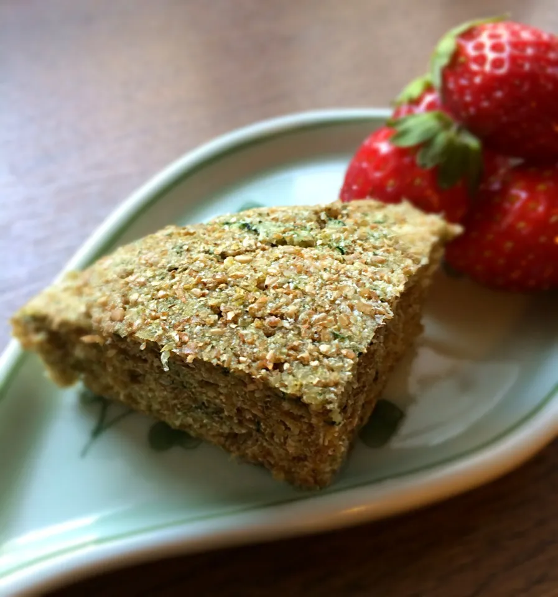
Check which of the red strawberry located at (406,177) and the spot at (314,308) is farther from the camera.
the red strawberry located at (406,177)
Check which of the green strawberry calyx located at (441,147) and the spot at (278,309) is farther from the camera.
the green strawberry calyx located at (441,147)
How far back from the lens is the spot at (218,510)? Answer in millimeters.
roughly 174 mm
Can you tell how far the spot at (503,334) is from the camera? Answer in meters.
roughly 0.202 m
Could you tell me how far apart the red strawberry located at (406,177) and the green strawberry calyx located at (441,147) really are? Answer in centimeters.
roughly 1.0 cm
